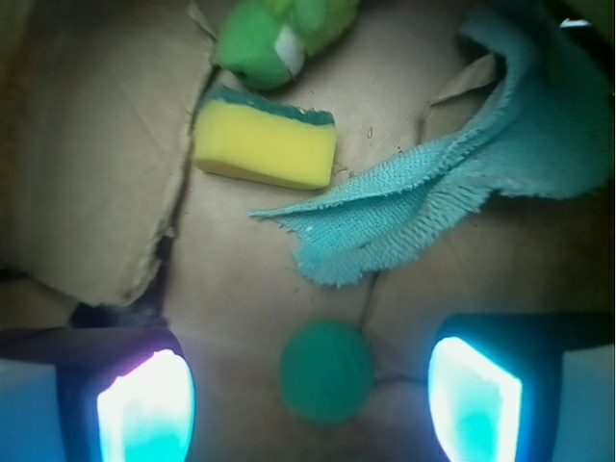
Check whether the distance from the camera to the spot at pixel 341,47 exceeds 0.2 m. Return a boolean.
False
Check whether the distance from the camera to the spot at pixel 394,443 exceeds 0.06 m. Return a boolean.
True
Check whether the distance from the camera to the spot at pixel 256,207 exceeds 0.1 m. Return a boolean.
True
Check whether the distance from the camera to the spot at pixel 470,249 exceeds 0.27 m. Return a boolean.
False
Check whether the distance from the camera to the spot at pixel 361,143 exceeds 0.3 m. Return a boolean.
False
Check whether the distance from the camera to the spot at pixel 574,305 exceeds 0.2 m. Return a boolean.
False
